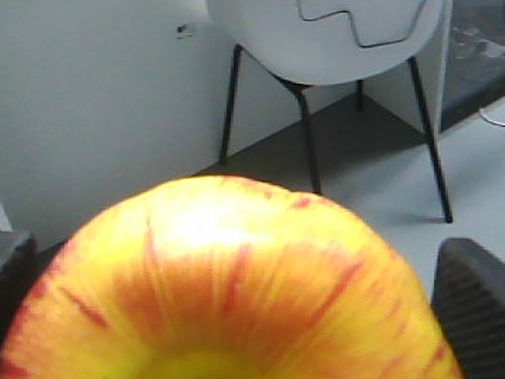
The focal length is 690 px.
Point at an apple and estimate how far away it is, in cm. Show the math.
Pixel: (228, 323)
Edges: (13, 322), (437, 322)
Apparent size = 437 − 13 = 424 px
Physical size ≈ 5.9 cm
Depth = focal length × physical size / apparent size = 690 × 5.9 / 424 = 9.6 cm
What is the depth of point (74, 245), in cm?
10.4
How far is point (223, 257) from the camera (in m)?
0.093
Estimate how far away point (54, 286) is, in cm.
9.7
